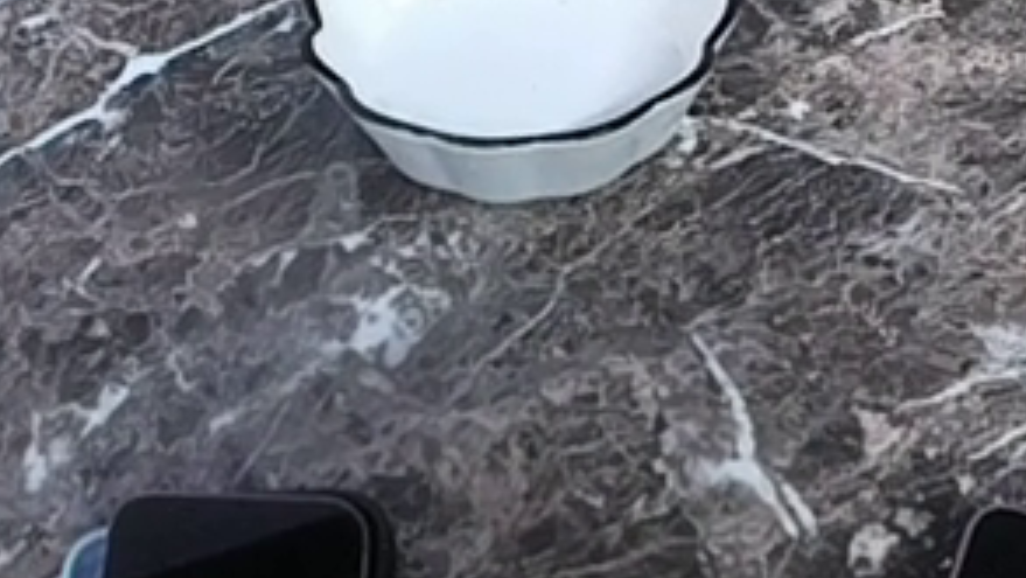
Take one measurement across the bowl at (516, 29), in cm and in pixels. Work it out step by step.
Actual size: about 13.4 cm
Opposite edges: (309, 54), (731, 12)
Size in pixels = sqrt((731 - 309)^2 + (54 - 12)^2) = 424 px
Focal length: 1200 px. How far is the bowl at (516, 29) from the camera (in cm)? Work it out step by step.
Distance from the camera = focal length * actual size / size in pixels = 1200 * 13.4 / 424 = 37.9 cm
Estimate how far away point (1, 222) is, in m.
0.387
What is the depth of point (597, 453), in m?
0.341
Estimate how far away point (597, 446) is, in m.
0.342
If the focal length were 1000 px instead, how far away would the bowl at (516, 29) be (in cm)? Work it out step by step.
Distance from the camera = focal length * actual size / size in pixels = 1000 * 13.4 / 424 = 31.6 cm
